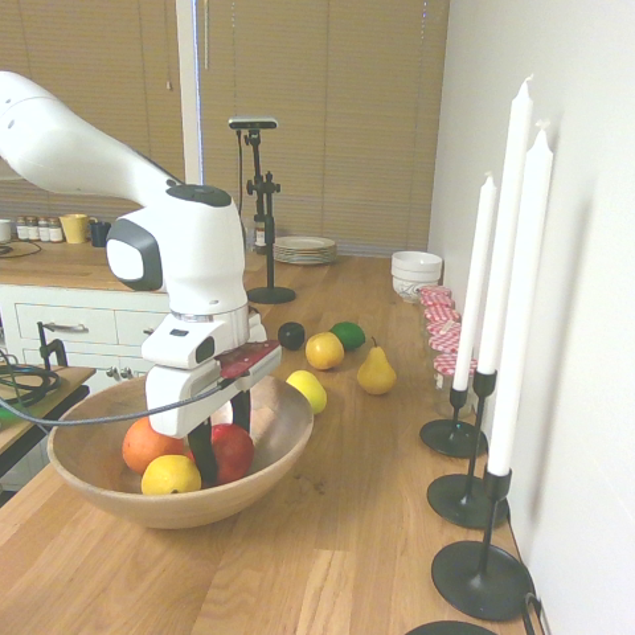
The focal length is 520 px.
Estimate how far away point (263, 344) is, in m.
0.690
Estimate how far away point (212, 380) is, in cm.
59.4
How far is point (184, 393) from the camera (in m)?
0.548
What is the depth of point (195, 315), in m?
0.559
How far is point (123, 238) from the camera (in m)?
0.564
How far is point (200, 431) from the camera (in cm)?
59.7
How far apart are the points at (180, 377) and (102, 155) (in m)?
0.348
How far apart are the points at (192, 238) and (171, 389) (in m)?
0.157
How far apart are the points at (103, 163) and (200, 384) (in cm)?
33.9
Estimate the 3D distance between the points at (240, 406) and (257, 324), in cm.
11.0
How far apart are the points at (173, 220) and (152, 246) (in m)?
0.044
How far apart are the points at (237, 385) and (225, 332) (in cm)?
10.1
